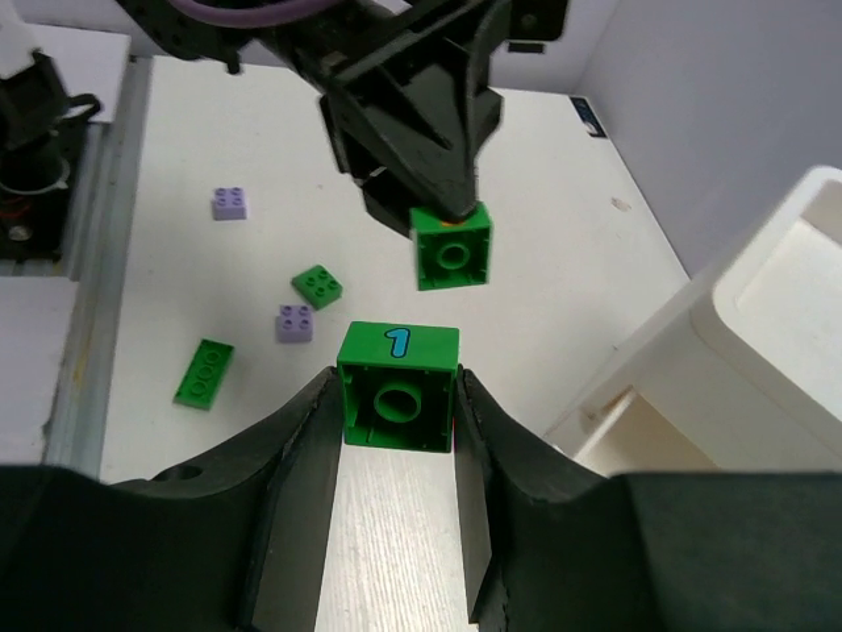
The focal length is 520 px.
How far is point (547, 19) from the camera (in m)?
0.282
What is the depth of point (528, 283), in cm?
63.7
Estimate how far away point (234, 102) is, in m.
0.696
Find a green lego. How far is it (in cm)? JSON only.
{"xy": [396, 368], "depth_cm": 13.3}
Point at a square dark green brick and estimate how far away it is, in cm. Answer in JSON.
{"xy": [451, 250], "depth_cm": 22.3}
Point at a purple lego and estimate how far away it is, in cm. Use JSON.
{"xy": [294, 325], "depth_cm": 50.7}
